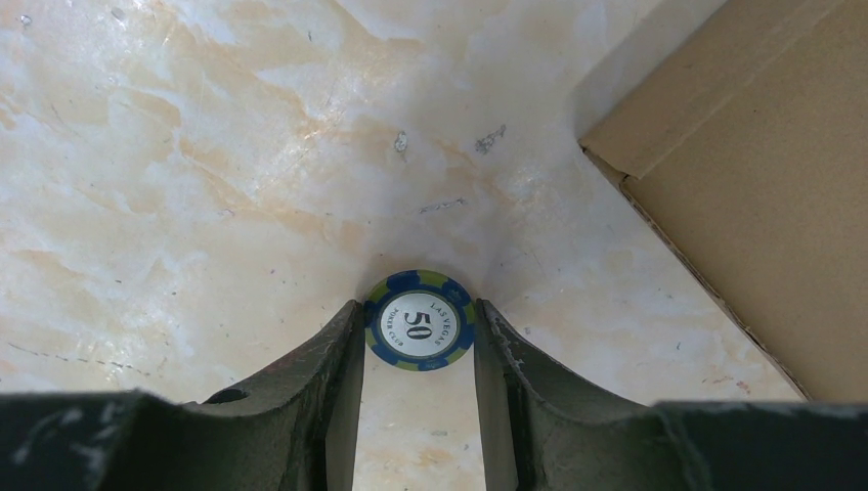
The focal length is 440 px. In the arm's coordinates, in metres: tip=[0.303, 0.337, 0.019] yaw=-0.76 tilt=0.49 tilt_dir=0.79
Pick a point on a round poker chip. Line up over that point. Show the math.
Round poker chip: at (420, 312)
Going straight down, the gripper lands at: (422, 309)
Gap right in the image ≈ -0.001 m
Gap up in the image ≈ 0.000 m
Image right, in the arm's axes = (cos(yaw), sin(yaw)) = (cos(-0.76), sin(-0.76)) = (0.725, -0.689)
Image up, in the arm's axes = (-sin(yaw), cos(yaw)) = (0.689, 0.725)
Move = gap right × image right + gap up × image up = -0.001 × (0.725, -0.689) + 0.000 × (0.689, 0.725) = (-0.001, 0.001) m
Target = tip + move = (0.303, 0.337) + (-0.001, 0.001) = (0.302, 0.338) m
Length of the move = √((-0.001)² + 0.001²) = 0.001 m
Already lined up (within 0.02 m)? 0.001 < 0.02, so yes
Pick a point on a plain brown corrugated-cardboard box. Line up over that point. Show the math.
Plain brown corrugated-cardboard box: at (731, 145)
Going straight down, the gripper lands at: (422, 309)
Gap right in the image ≈ 0.089 m
Gap up in the image ≈ 0.056 m
Image right, in the arm's axes = (cos(yaw), sin(yaw)) = (cos(-0.76), sin(-0.76)) = (0.725, -0.689)
Image up, in the arm's axes = (-sin(yaw), cos(yaw)) = (0.689, 0.725)
Move = gap right × image right + gap up × image up = 0.089 × (0.725, -0.689) + 0.056 × (0.689, 0.725) = (0.103, -0.021) m
Target = tip + move = (0.303, 0.337) + (0.103, -0.021) = (0.406, 0.316) m
Length of the move = √(0.103² + (-0.021)²) = 0.105 m
Already lined up (within 0.02 m)? 0.105 ≥ 0.02, so no
